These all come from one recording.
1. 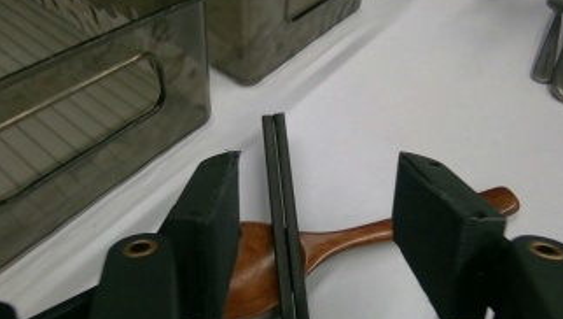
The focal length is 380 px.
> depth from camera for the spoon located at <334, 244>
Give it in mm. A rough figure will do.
170mm
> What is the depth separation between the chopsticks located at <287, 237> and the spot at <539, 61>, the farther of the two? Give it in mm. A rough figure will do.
118mm
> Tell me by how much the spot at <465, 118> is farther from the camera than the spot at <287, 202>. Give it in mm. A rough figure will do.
68mm
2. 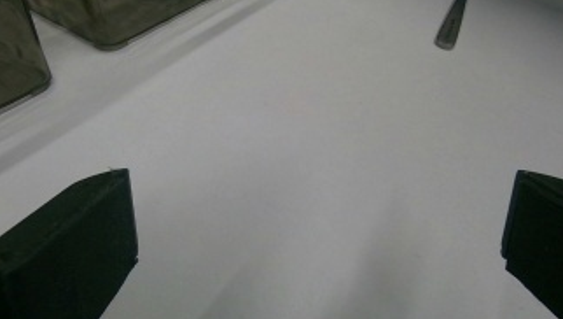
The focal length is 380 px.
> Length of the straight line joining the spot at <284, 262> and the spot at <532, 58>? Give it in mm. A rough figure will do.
245mm
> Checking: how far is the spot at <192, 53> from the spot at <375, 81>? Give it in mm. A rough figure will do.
109mm
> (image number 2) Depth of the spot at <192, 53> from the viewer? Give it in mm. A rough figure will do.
222mm
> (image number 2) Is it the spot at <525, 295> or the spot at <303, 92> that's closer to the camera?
the spot at <525, 295>
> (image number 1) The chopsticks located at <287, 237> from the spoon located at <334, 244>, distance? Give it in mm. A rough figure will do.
22mm
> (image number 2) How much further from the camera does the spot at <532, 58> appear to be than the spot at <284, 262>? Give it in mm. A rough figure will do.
125mm
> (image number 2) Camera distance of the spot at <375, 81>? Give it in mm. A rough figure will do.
226mm
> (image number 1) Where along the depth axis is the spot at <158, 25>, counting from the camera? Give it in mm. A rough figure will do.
158mm
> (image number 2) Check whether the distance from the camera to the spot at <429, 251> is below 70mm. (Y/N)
N
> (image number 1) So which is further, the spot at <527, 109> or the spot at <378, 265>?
the spot at <527, 109>
